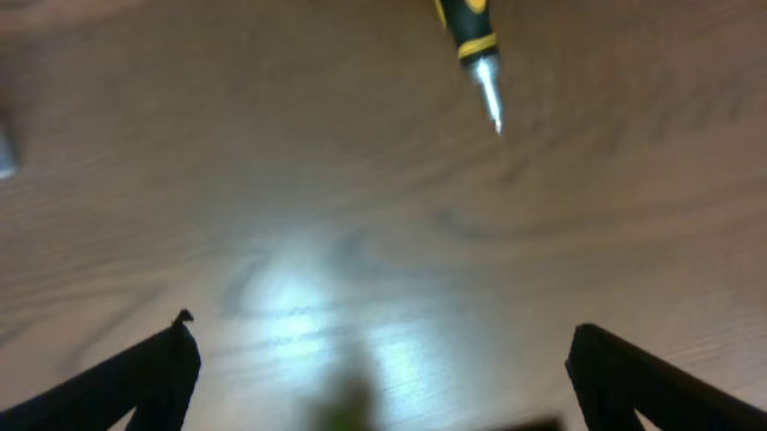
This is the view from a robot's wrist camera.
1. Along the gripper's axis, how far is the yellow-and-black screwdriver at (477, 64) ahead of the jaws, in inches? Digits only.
7.1
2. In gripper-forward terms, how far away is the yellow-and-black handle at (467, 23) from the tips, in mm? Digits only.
180
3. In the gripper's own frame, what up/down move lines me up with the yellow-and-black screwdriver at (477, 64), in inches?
up by 2.2
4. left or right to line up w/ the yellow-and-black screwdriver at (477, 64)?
right
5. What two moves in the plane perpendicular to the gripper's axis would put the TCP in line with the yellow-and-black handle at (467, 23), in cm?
right by 5.0, then up by 7.9
